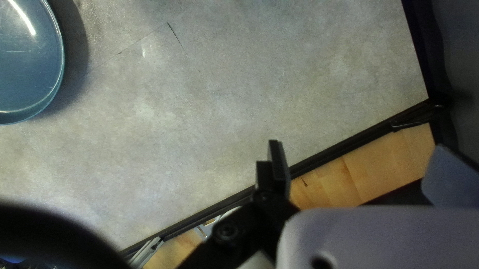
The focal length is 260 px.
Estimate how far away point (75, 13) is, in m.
0.36
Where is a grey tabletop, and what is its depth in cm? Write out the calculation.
Position in the image: (209, 110)
Edge pixels: (15, 124), (374, 124)
Apparent size = 374 − 15 = 359 px
Actual size ≈ 58.4 cm
Depth = focal length × actual size ÷ apparent size = 260 × 58.4 ÷ 359 = 42.3 cm
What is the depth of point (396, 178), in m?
0.49
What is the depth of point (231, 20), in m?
0.37
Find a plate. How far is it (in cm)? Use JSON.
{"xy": [28, 64], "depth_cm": 38.5}
